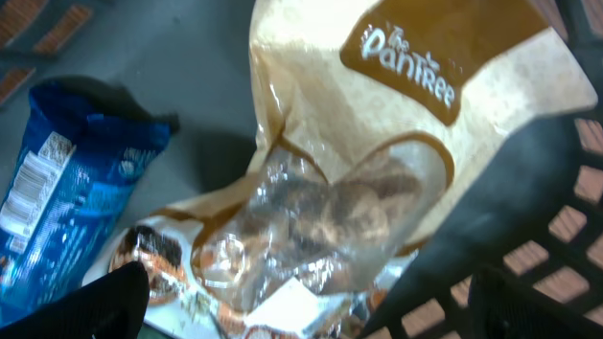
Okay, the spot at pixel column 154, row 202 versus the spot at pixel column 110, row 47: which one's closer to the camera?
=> Of the two, the spot at pixel column 154, row 202 and the spot at pixel column 110, row 47, the one nearest the camera is the spot at pixel column 110, row 47.
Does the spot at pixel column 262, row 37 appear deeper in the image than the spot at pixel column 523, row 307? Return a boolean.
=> True
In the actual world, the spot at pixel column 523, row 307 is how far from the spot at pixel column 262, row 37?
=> Measured in 3D, the distance from the spot at pixel column 523, row 307 to the spot at pixel column 262, row 37 is 5.5 in.
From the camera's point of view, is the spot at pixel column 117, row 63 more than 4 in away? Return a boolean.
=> True
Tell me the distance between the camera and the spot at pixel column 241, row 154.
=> The depth of the spot at pixel column 241, row 154 is 6.9 in.
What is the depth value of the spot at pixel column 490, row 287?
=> In this image, the depth of the spot at pixel column 490, row 287 is roughly 3.0 in.
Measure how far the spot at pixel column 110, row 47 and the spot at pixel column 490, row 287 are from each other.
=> The direct distance between the spot at pixel column 110, row 47 and the spot at pixel column 490, row 287 works out to 7.3 in.
